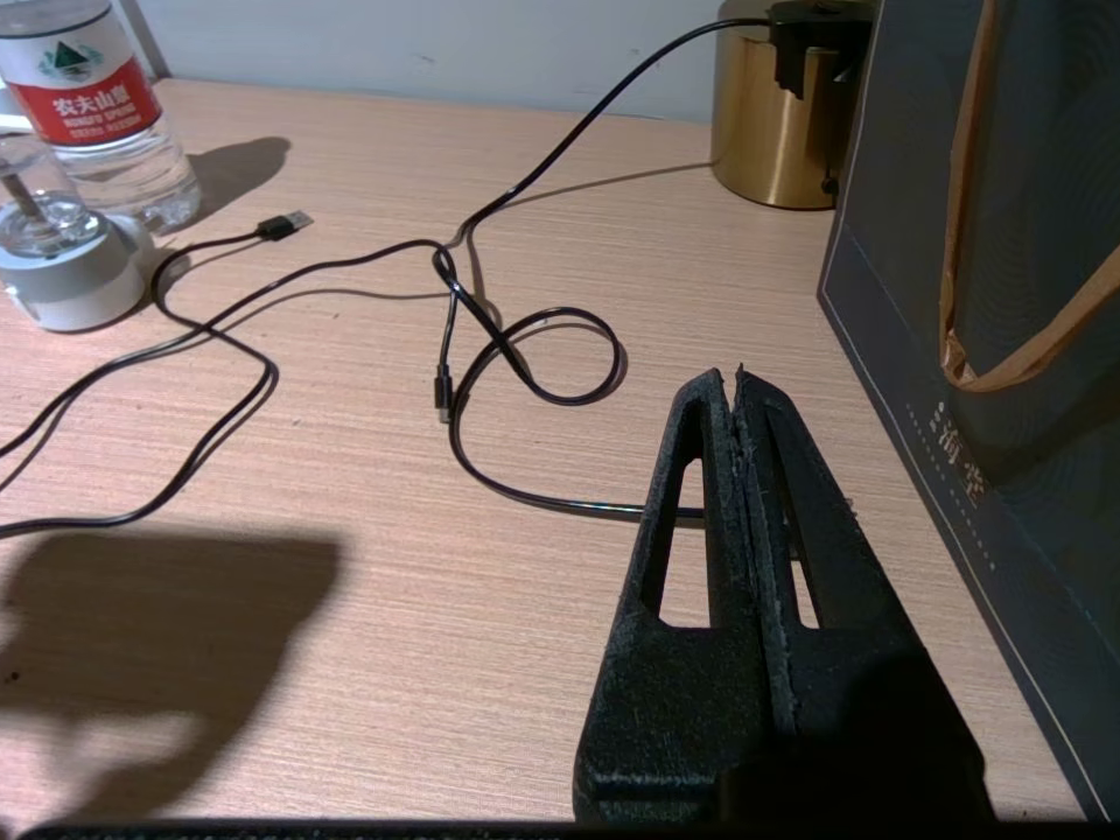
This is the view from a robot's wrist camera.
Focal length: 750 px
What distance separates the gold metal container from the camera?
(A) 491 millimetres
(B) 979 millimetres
A
